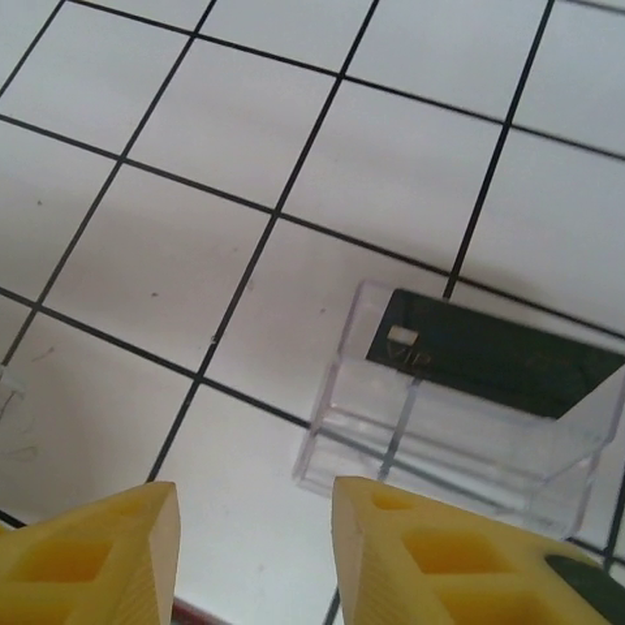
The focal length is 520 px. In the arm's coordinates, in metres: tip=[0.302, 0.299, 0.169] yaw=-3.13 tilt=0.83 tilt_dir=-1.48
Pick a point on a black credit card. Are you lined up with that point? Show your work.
Black credit card: pixel (537, 371)
Spot straight below the gripper: (282, 510)
Error right in the image ~ 0.107 m
Error up in the image ~ 0.051 m
Image right, in the arm's axes = (cos(yaw), sin(yaw)) = (cos(-3.13), sin(-3.13)) = (-1.000, -0.012)
Image up, in the arm's axes = (-sin(yaw), cos(yaw)) = (0.012, -1.000)
Move = error right * image right + error up * image up = 0.107 * (-1.000, -0.012) + 0.051 * (0.012, -1.000) = (-0.106, -0.052) m
Target = tip + move = (0.302, 0.299) + (-0.106, -0.052) = (0.196, 0.247) m
Distance to move = sqrt((-0.106)**2 + (-0.052)**2) = 0.118 m
Lined up (within 0.02 m)? 0.118 >= 0.02, so no
